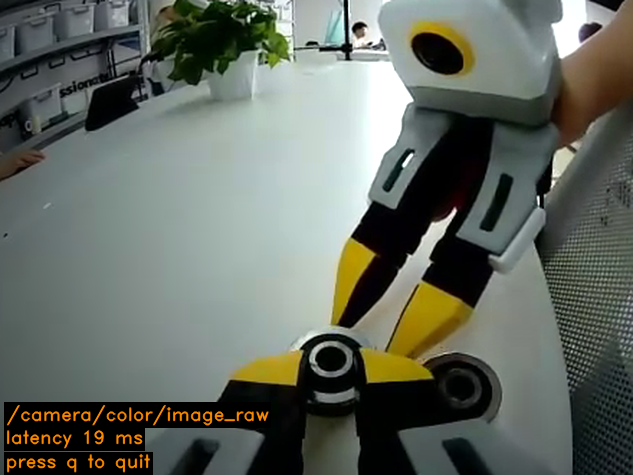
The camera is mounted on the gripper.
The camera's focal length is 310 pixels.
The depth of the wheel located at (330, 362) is 0.125 metres.
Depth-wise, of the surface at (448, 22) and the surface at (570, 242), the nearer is the surface at (448, 22).
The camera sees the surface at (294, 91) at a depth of 0.773 metres.
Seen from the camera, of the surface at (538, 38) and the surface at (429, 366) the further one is the surface at (429, 366).
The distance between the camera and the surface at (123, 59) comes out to 2.071 metres.
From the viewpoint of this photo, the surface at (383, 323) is 0.164 metres away.
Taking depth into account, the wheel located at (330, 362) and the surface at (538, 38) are 0.165 metres apart.
